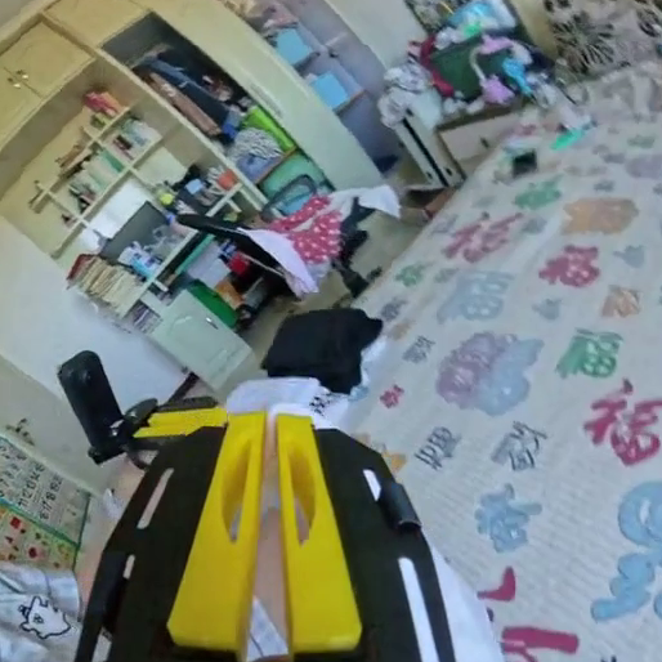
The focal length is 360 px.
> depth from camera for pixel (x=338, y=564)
Around 63 millimetres
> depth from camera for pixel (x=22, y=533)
Around 960 millimetres
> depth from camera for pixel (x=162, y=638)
Around 43 millimetres
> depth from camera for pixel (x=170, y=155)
Around 2420 millimetres
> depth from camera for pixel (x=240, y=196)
Around 2294 millimetres
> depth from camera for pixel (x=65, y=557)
Around 1036 millimetres
